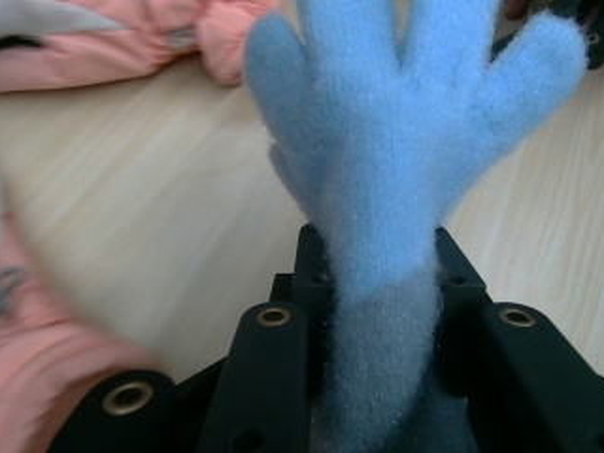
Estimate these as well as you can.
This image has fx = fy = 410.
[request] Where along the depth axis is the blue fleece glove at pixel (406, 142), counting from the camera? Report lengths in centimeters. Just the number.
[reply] 8.4
